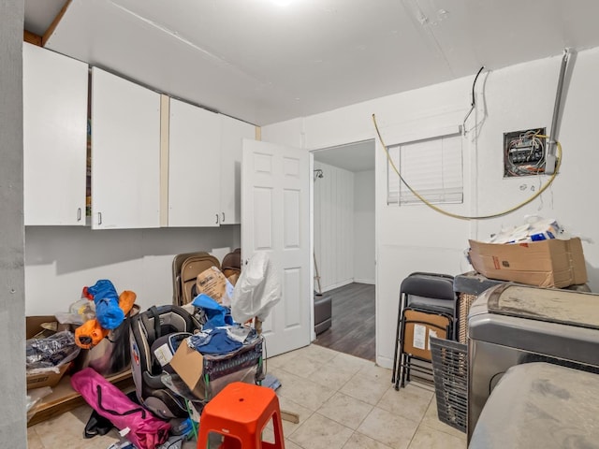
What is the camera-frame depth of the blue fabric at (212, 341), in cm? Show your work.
Opposite edges: (189, 340), (242, 345)
Actual size across the view ~ 29.1 cm
Size in the image = sqrt((242 - 189)**2 + (345 - 340)**2) = 53 px
Focal length ~ 280 px
Depth = focal length * actual size / size in the image = 280 * 29.1 / 53 = 153.7 cm
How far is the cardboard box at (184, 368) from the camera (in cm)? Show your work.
Opposite edges: (171, 359), (203, 395)
Actual size across the view ~ 24.9 cm
Size in the image = sqrt((203 - 171)**2 + (395 - 359)**2) = 48 px
Depth = focal length * actual size / size in the image = 280 * 24.9 / 48 = 145.2 cm
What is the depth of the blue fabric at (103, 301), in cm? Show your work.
Opposite edges: (99, 279), (114, 329)
Actual size across the view ~ 35.8 cm
Size in the image = sqrt((114 - 99)**2 + (329 - 279)**2) = 52 px
Depth = focal length * actual size / size in the image = 280 * 35.8 / 52 = 192.8 cm
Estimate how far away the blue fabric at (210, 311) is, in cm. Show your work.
Opposite edges: (194, 298), (232, 324)
Actual size across the view ~ 32.4 cm
Size in the image = sqrt((232 - 194)**2 + (324 - 298)**2) = 46 px
Depth = focal length * actual size / size in the image = 280 * 32.4 / 46 = 197.2 cm
